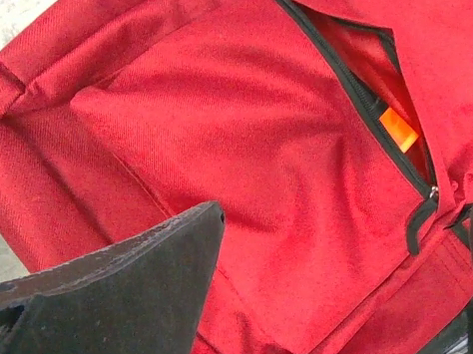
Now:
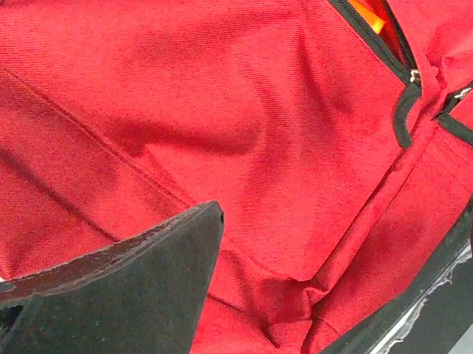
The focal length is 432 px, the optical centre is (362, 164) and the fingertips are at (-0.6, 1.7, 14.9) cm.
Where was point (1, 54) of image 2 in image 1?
[99, 127]
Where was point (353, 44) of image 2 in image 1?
[382, 160]
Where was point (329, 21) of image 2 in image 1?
[363, 138]
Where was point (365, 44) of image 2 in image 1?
[391, 160]
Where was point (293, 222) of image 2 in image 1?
[301, 302]
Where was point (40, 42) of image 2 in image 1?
[130, 123]
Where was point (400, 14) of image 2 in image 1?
[431, 133]
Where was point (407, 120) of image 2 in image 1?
[421, 228]
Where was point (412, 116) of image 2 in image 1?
[426, 225]
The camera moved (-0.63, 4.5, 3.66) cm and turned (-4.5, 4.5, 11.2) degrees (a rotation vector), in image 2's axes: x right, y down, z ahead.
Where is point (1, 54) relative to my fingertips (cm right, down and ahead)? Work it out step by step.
Same point in image 1: (99, 127)
Lens distortion: small
Without the rotation = (99, 127) rotated by (4.5, -4.5, -11.2) degrees = (43, 148)
Shift in y = 148 - 54 = 94 px
Pixels from centre = 148 - 164 = -16 px
Depth = (focal length × move down - pixels from centre × move ahead) / shift = (432 × 4.5 - (-16) × 3.66) / 94 = (1944 - (-58.56)) / 94 = 2002.56 / 94 = 21.3 cm
Right of the camera ≈ -18.0 cm
Down from the camera ≈ -5.5 cm
From the fingertips = (right, down, depth) - fingertips = (-18.0, -5.5, 21.3) - (-0.6, 1.7, 14.9) = (-17.4, -7.2, 6.4) cm
Between the fingers? no
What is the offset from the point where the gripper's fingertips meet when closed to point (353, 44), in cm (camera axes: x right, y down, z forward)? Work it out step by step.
Same point in image 1: (382, 160)
Lens distortion: small
Without the rotation = (382, 160) rotated by (4.5, -4.5, -11.2) degrees = (344, 126)
Shift in y = 126 - 44 = 82 px
Pixels from centre = 126 - 164 = -38 px
Depth = (focal length × move down - pixels from centre × move ahead) / shift = (432 × 4.5 - (-38) × 3.66) / 82 = (1944 - (-139.08)) / 82 = 2083.08 / 82 = 25.4 cm
Right of the camera = (x - centre x) × depth / focal length = (353 - 362) × 25.4 / 432 = -0.5 cm
Down from the camera = (y - centre y) × depth / focal length = (44 - 164) × 25.4 / 432 = -7.1 cm
From the fingertips = (right, down, depth) - fingertips = (-0.5, -7.1, 25.4) - (-0.6, 1.7, 14.9) = (0.1, -8.8, 10.5) cm
Between the fingers? no
